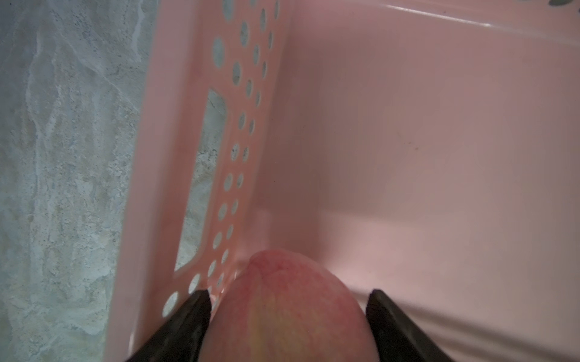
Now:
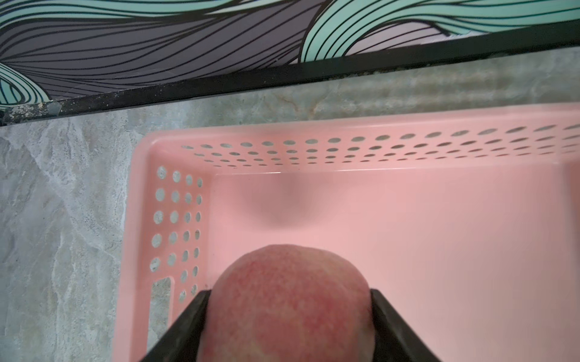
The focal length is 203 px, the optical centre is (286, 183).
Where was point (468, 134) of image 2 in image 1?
out of view
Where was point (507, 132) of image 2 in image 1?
out of view
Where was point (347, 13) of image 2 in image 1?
out of view
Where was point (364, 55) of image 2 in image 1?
out of view
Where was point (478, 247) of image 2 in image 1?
out of view
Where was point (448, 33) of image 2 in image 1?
out of view
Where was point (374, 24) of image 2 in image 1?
out of view
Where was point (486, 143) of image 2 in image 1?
out of view
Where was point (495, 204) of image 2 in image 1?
out of view
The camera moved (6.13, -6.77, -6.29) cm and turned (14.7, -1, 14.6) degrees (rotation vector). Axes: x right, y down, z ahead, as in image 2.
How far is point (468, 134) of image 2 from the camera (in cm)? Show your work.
Match in image 1: out of view, so can't triangulate
Depth ≈ 13.4 cm
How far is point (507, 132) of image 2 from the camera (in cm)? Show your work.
Match in image 1: out of view, so can't triangulate
Depth ≈ 13.1 cm
